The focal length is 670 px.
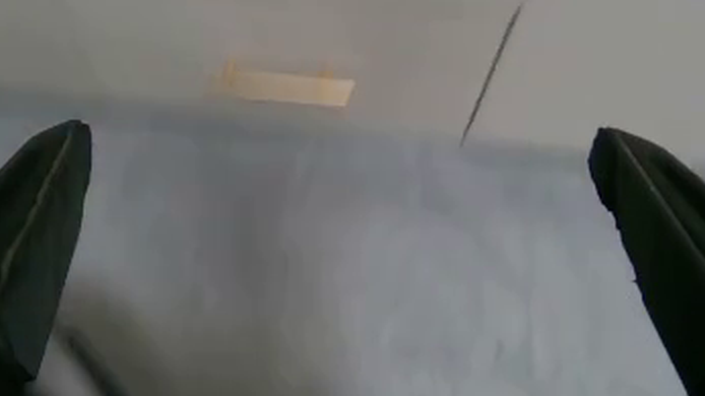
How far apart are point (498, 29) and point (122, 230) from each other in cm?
45.3

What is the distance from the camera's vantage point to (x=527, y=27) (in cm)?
61.0

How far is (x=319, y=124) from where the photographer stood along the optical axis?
2.630 feet

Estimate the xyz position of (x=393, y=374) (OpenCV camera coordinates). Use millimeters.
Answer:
(41, 184, 716)

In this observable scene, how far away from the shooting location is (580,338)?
740 mm

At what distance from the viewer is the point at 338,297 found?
73.2 centimetres

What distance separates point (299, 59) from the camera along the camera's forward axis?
0.676m

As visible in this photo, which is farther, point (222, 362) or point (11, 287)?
point (222, 362)

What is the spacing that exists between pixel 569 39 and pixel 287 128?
33.6 cm

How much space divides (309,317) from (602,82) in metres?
0.387

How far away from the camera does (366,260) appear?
0.749 metres

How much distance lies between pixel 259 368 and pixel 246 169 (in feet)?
0.741

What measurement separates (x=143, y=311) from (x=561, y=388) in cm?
44.6

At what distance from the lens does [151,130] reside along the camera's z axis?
0.784m

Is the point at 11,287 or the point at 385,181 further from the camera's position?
the point at 385,181

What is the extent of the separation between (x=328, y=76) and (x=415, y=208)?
0.186 metres

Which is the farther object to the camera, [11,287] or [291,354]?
[291,354]

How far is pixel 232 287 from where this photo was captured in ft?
2.377

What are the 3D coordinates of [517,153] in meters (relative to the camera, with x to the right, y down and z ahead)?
(0.195, -0.055, 0.810)

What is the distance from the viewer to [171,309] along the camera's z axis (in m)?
0.710

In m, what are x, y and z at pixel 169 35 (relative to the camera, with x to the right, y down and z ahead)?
(-0.184, -0.165, 0.652)
